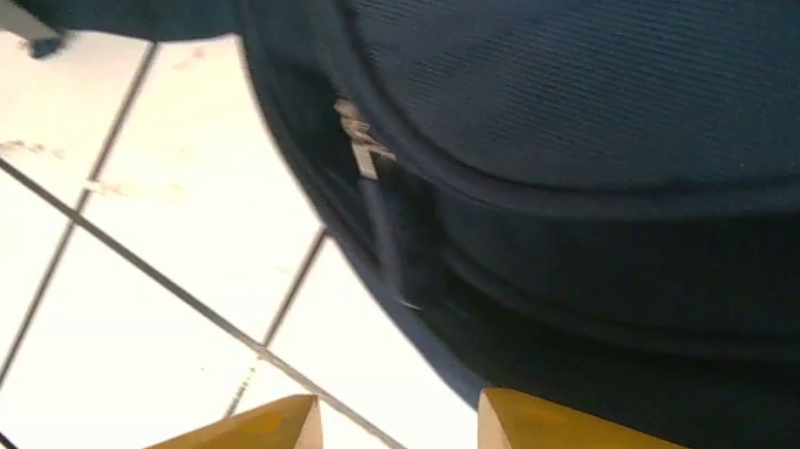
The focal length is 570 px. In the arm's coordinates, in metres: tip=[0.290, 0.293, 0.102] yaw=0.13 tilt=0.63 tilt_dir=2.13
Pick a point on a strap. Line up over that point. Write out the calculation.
Strap: pixel (146, 9)
Where the gripper would land: (479, 350)
Error right in the image ≈ -0.121 m
Error up in the image ≈ 0.128 m
Image right, in the arm's axes = (cos(yaw), sin(yaw)) = (cos(0.13), sin(0.13)) = (0.992, 0.130)
Image up, in the arm's axes = (-sin(yaw), cos(yaw)) = (-0.130, 0.992)
Move = error right × image right + error up × image up = -0.121 × (0.992, 0.130) + 0.128 × (-0.130, 0.992) = (-0.137, 0.111) m
Goal = tip + move = (0.290, 0.293) + (-0.137, 0.111) = (0.153, 0.404) m
Length of the move = √((-0.137)² + 0.111²) = 0.176 m
Lined up already (within 0.02 m)? 0.176 ≥ 0.02, so no
